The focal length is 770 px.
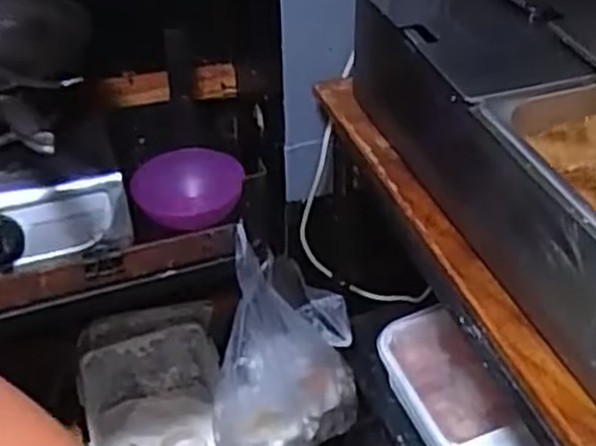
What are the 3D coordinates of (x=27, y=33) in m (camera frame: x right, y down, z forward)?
(-0.364, -0.263, 1.124)

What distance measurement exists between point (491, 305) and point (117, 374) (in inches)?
38.76

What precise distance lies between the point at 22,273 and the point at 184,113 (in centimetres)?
53.5

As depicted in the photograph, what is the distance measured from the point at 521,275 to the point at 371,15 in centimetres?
42.0

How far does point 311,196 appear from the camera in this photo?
3.992 feet

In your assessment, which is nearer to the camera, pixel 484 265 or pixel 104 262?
pixel 484 265

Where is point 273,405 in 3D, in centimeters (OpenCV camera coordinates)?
(-2.9, 24.9, 109.4)

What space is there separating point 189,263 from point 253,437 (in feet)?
0.955

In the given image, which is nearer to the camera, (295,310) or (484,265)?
(484,265)

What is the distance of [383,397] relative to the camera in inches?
44.75

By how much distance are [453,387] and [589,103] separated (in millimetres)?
508

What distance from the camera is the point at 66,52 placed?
1154 mm

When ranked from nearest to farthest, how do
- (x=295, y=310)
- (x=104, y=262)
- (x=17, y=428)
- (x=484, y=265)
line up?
(x=17, y=428)
(x=484, y=265)
(x=104, y=262)
(x=295, y=310)

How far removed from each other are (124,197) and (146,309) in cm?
47.8

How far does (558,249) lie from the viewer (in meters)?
0.620

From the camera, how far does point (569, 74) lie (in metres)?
0.758

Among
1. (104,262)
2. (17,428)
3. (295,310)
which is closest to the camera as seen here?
(17,428)

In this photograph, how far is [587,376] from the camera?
2.105 feet

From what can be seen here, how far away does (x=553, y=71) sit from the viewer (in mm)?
764

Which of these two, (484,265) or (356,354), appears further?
(356,354)

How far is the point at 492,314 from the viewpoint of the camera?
737 mm

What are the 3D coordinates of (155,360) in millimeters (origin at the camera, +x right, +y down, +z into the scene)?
(-260, 258, 1549)

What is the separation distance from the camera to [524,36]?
2.722 feet
